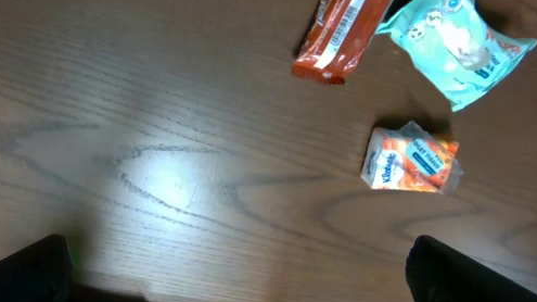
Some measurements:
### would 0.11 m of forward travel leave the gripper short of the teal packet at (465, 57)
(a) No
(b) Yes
b

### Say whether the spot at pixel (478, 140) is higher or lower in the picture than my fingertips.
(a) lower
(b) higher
b

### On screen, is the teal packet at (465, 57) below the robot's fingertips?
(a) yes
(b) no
b

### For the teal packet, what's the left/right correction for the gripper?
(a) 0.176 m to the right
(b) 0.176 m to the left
a

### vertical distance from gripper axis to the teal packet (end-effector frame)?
0.004 m up.

